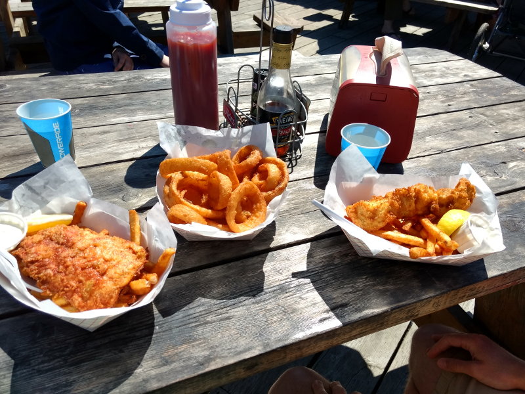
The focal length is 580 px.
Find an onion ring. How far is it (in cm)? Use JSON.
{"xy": [186, 165], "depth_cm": 77.2}
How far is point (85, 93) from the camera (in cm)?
108.5
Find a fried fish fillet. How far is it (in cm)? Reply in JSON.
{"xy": [79, 264], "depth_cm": 65.3}
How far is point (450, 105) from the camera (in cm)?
115.6
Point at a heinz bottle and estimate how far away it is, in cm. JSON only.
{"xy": [279, 91], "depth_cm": 91.5}
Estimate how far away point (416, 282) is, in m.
0.73
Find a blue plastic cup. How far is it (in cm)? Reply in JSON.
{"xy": [48, 128], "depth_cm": 80.2}
